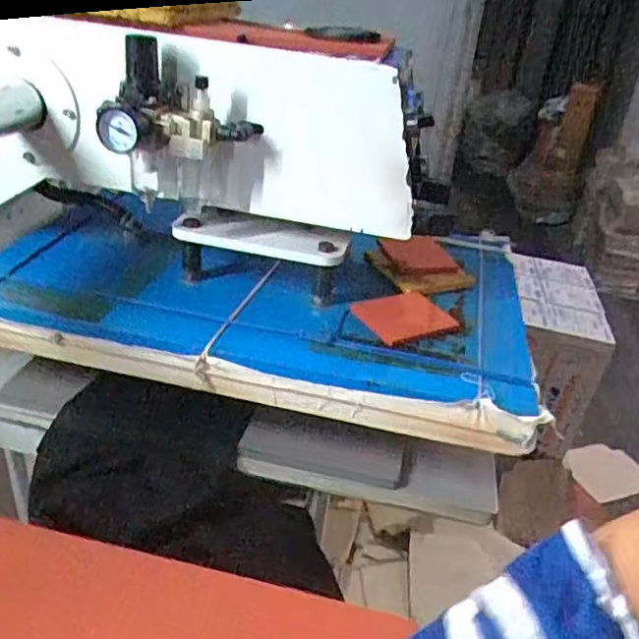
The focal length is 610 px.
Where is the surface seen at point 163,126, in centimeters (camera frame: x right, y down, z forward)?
(-14.3, -17.7, 55.6)

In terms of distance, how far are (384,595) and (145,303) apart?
124.2 cm

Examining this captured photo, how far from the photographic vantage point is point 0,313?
0.609 meters

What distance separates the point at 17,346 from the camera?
631mm

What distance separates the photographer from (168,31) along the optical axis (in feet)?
1.877

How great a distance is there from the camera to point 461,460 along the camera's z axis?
0.631m

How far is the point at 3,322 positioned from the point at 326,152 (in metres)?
0.381

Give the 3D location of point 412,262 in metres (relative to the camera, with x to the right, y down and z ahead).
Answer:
(0.114, -0.069, 0.744)

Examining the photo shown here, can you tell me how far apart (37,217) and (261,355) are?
0.378 metres

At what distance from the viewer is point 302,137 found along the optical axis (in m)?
0.664

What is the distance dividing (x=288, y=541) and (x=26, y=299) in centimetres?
37.4

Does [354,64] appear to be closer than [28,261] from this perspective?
Yes

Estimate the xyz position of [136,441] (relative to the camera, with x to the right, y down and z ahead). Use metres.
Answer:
(-0.191, 0.127, 0.633)

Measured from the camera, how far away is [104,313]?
617mm

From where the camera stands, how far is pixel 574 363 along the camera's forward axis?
1571mm

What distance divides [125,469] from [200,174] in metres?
0.310

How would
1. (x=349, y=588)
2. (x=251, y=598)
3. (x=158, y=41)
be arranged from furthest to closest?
(x=349, y=588) > (x=158, y=41) > (x=251, y=598)

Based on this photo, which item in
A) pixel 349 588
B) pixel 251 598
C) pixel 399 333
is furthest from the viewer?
pixel 349 588

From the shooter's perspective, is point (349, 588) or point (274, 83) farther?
point (349, 588)

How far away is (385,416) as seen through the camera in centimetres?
57.5

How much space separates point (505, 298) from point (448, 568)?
42.48 inches

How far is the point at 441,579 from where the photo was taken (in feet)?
5.102

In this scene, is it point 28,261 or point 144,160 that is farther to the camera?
point 28,261
